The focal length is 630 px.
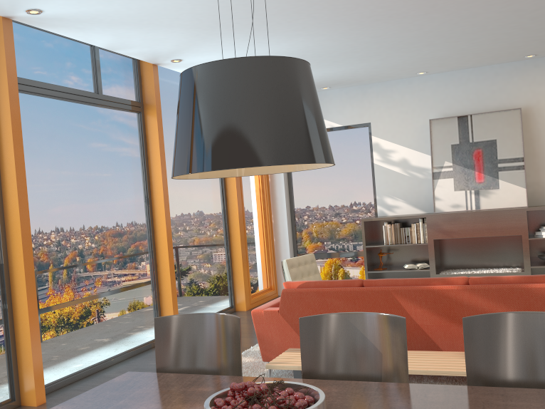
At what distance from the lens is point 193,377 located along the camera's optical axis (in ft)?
9.53

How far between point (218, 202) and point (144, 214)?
1.86 meters

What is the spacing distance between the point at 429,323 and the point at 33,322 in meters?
3.11

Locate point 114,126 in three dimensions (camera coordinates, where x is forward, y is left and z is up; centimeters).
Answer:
(662, 167, 82)

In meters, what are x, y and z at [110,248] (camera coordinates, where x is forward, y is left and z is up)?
(6.39, 1.66, -0.45)

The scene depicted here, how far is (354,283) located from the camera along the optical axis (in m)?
4.85

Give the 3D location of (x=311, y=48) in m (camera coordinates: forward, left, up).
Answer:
(7.00, -0.43, 1.71)

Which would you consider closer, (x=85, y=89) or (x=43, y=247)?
(x=43, y=247)

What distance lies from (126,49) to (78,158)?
4.02ft

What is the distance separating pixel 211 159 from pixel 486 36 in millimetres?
6119

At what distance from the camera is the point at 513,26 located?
269 inches

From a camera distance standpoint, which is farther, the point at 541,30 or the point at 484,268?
the point at 484,268

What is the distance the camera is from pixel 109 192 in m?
6.44

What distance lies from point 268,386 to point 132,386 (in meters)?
0.93

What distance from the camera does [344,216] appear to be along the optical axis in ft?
32.4

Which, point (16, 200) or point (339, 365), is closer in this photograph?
point (339, 365)

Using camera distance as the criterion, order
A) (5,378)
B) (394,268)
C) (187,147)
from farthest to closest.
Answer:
(394,268)
(5,378)
(187,147)

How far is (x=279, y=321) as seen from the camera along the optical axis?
16.6ft

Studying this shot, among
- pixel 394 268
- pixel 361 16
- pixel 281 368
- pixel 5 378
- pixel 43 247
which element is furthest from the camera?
pixel 394 268

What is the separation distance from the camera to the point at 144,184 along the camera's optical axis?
7049 mm

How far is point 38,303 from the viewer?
5376 mm

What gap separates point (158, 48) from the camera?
6.43 metres

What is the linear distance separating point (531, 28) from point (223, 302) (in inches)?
198
